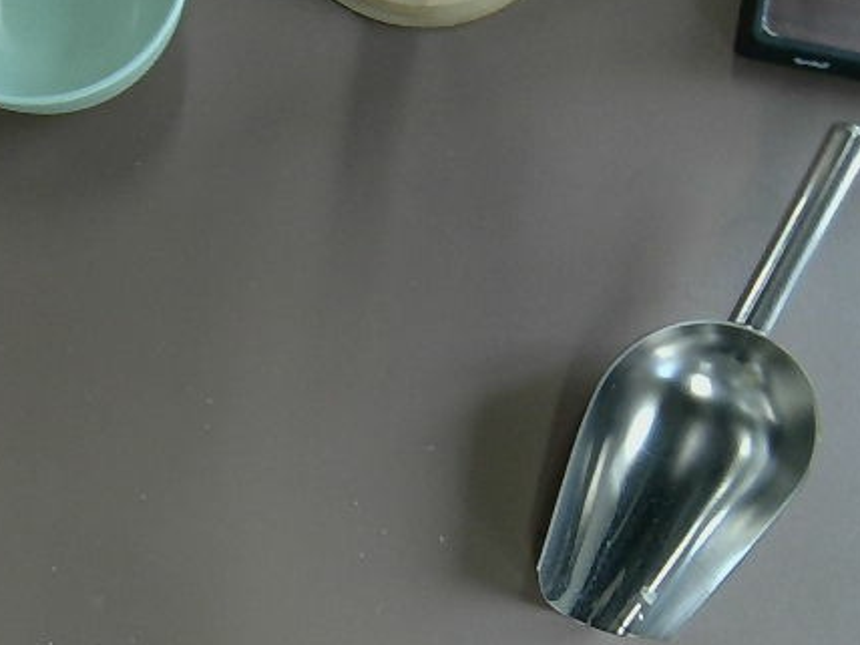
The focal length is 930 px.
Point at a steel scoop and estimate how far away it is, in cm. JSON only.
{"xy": [698, 433], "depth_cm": 41.9}
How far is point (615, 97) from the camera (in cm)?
44.6
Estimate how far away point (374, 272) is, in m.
0.441
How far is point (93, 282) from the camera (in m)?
0.438
